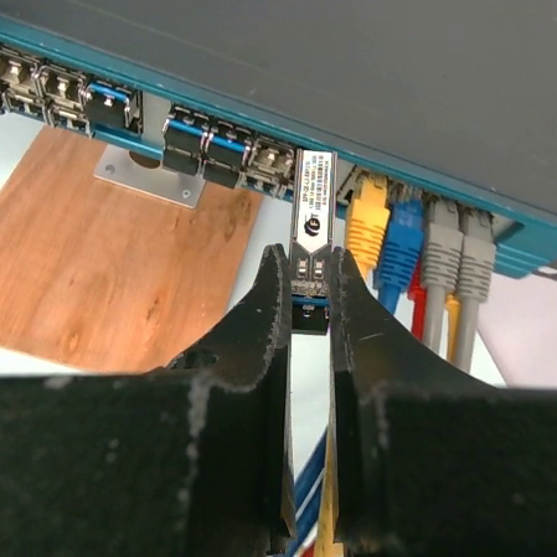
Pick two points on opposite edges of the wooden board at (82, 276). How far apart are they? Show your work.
True size ≈ 16.7 cm
Edge pixels: (56, 360), (112, 185)
Size in the image = sqrt((112 - 56)^2 + (360 - 185)^2) = 184 px
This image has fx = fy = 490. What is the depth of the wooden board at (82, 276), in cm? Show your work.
Distance = focal length * true size / size in the image = 490 * 16.7 / 184 = 44.5 cm
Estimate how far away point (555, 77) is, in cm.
21.8
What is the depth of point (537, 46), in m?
0.224
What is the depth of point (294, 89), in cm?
17.0
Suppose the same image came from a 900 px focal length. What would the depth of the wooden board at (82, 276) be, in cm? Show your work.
Distance = focal length * true size / size in the image = 900 * 16.7 / 184 = 81.7 cm
